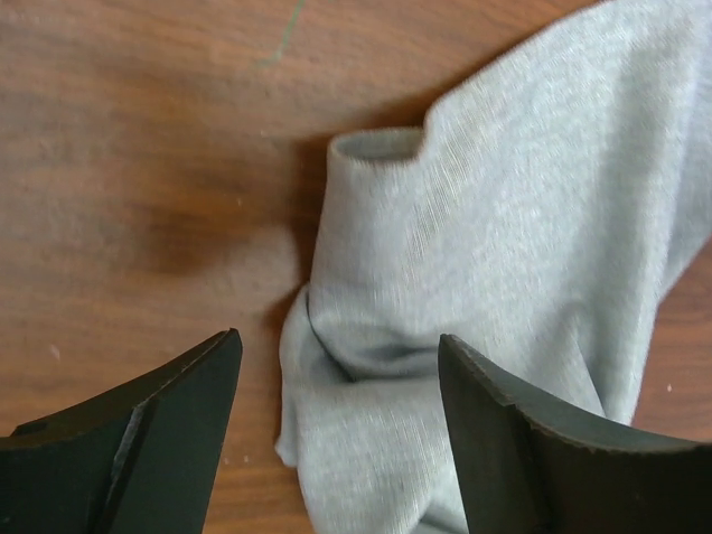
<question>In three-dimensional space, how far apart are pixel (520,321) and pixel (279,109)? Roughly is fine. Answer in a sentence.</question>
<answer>It's about 0.18 m.</answer>
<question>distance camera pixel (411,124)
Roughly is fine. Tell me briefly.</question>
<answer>Depth: 0.19 m.</answer>
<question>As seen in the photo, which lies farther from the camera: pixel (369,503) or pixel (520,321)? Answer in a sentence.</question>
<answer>My answer is pixel (520,321).</answer>
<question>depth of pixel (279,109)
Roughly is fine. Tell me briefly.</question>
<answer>Maybe 0.16 m.</answer>
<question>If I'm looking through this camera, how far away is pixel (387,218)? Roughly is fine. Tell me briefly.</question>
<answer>Somewhere near 0.17 m.</answer>
